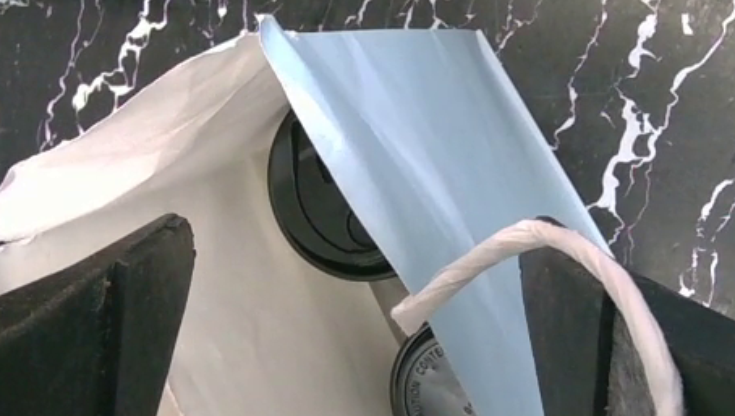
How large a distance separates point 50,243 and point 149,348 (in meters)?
0.098

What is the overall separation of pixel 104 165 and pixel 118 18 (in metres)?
0.312

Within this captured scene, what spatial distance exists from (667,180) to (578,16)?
0.334ft

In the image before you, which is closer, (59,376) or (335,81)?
(59,376)

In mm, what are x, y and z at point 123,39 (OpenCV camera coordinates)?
(-166, -115, 475)

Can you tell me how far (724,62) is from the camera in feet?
1.161

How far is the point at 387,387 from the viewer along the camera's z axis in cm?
36.7

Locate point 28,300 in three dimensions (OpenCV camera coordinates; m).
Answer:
(-0.046, 0.012, 0.098)

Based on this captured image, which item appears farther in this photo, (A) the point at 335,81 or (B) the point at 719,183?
(B) the point at 719,183

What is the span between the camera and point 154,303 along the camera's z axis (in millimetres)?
131

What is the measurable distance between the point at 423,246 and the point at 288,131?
0.482 feet

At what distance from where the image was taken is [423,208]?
0.178 metres

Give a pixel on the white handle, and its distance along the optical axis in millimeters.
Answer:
(632, 319), 88 millimeters

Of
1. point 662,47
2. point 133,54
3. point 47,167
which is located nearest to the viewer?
point 47,167

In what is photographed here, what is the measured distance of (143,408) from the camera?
0.416ft

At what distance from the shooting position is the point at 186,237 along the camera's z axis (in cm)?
15.2

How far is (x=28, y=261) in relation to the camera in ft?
0.679

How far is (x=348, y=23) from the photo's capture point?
0.417m
